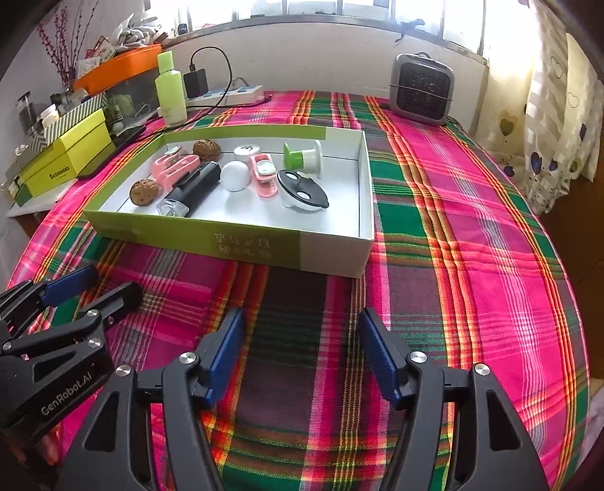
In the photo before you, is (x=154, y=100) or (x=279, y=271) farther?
(x=154, y=100)

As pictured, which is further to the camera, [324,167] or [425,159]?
[425,159]

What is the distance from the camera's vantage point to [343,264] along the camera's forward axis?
0.423ft

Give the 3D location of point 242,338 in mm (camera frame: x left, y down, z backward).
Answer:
(30, 45, -114)

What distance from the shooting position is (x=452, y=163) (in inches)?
9.59

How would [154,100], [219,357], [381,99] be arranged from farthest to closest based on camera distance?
[154,100] → [381,99] → [219,357]

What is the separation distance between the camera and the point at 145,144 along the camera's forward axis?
302 millimetres

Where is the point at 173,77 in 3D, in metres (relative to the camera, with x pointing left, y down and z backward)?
(0.222, -0.310, -0.276)

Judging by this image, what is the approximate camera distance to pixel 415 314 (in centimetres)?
12.4

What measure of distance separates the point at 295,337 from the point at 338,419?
5.0 centimetres

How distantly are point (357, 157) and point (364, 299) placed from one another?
0.157 metres

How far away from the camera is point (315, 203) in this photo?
158 millimetres

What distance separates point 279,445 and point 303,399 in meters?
0.028

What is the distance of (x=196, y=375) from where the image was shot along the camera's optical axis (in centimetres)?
6.8

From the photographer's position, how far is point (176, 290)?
13.6 cm

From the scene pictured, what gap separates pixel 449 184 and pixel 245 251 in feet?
0.728

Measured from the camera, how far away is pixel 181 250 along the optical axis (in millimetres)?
154

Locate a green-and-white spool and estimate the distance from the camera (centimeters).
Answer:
[302,155], 18.6 centimeters
